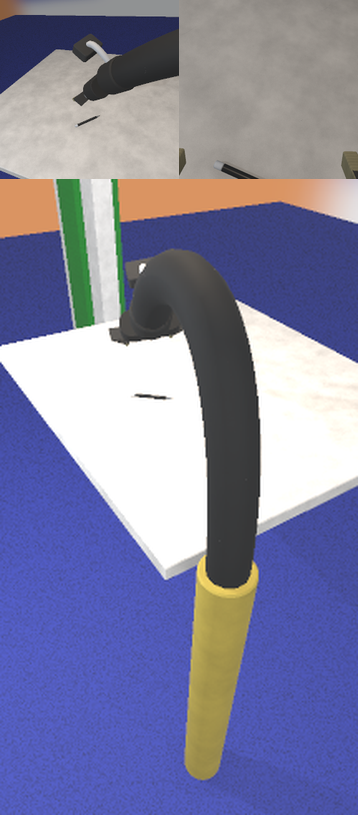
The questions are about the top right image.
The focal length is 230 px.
Q1. Measure point [202, 49] to point [290, 9], straight line. In mm, please. Just the number.
A1. 162

Q2. Can you measure point [231, 29] to point [252, 2] in mm? Just the number.
A2. 69

Q3. how far is it point [195, 32] to point [242, 25]
In mm, please. Just the number.
A3. 70

Q4. Is point [284, 154] in front of point [195, 32], as seen from the camera? Write 1 for yes and 0 for no.
A4. 1

Q5. Estimate how far from the lens point [202, 49] is. In mm, please. Just the number.
A5. 329

